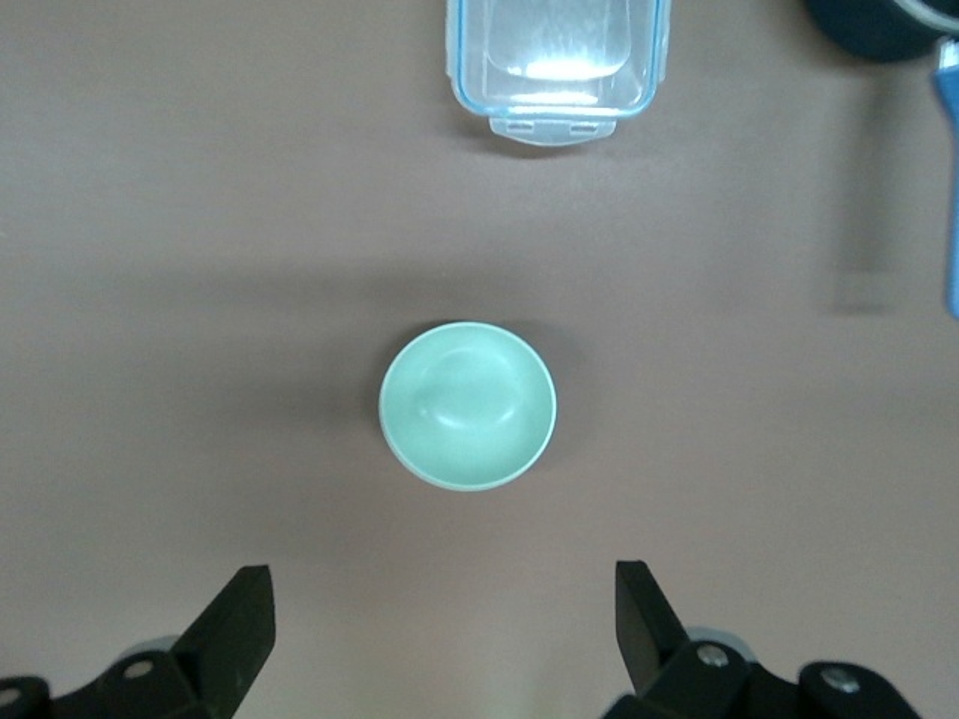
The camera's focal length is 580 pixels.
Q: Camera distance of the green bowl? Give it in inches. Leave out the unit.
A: 18.9
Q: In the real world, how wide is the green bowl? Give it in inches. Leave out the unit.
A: 5.5
